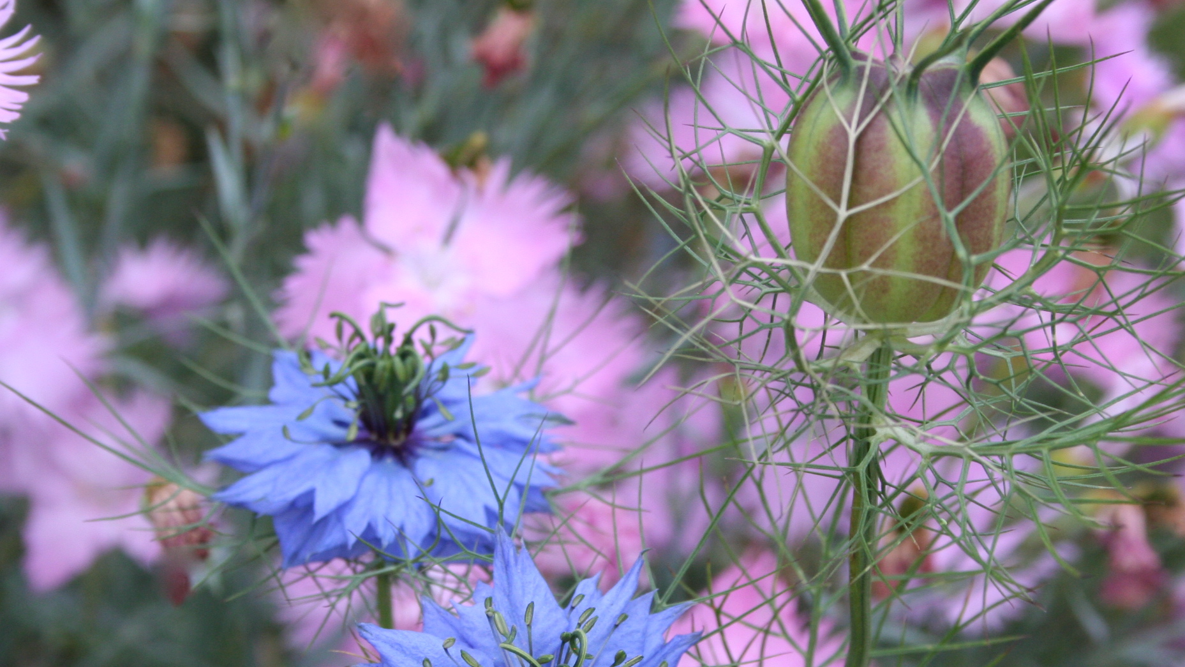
> What's the end-to-end length of the blue nigella flower seen at (385,451)? Report lengths in cm. Leave out the unit.
3.8
> How far from the camera would you say the blue nigella flower seen at (385,451) is? Report lengths in cm. Leave out the unit.
19.5
